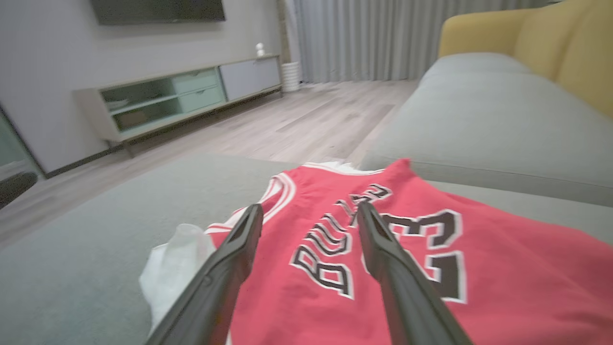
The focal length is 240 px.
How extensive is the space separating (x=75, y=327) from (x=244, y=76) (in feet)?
8.28

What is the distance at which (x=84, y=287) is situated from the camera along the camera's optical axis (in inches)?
9.58

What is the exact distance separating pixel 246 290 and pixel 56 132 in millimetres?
2163

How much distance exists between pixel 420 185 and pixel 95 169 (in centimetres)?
207.6

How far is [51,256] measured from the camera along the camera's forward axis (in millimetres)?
299

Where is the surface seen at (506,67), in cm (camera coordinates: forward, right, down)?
(124.2, 108.8, -68.3)

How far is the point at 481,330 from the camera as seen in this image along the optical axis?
14.8 centimetres

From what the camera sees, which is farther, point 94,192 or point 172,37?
point 172,37

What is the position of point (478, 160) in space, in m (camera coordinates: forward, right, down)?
(0.448, 0.328, -0.061)

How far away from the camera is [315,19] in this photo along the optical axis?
3.25m

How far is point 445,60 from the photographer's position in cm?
180.5

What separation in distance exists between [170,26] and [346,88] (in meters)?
1.95

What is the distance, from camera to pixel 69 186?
4.628ft

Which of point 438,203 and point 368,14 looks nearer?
point 438,203

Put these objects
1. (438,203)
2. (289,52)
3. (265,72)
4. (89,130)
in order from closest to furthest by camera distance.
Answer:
1. (438,203)
2. (89,130)
3. (265,72)
4. (289,52)

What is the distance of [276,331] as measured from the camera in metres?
0.16

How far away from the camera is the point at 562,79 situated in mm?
967

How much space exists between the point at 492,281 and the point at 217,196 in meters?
0.34

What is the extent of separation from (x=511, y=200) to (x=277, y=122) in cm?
191.4

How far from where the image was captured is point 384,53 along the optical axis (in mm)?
3057

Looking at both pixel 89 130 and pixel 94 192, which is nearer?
pixel 94 192

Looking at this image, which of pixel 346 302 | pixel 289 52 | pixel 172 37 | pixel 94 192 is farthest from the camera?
pixel 289 52

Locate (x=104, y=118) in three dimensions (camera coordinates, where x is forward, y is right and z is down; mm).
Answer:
(1540, -1356, -496)
